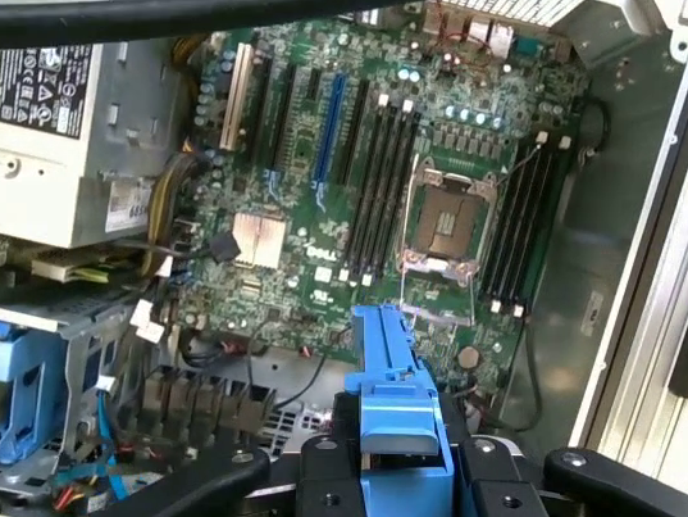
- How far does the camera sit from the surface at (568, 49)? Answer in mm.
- 408 mm or so.
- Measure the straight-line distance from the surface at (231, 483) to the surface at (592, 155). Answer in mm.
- Around 401 mm.
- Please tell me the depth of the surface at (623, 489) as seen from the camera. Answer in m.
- Its depth is about 0.090 m.
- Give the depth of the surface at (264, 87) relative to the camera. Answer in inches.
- I'd say 16.7 in.
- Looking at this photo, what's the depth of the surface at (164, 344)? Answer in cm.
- The depth is 46.7 cm.
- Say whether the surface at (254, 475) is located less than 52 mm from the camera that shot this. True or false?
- False.
